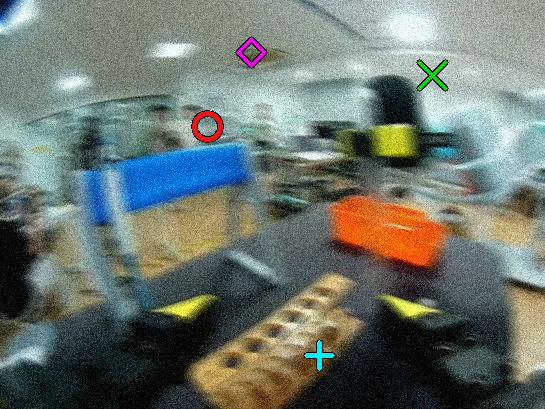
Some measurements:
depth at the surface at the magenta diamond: 3.4 meters
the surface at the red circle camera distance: 4.5 meters
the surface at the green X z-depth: 3.3 meters
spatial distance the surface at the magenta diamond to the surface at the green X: 3.7 meters
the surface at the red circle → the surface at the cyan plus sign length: 4.9 meters
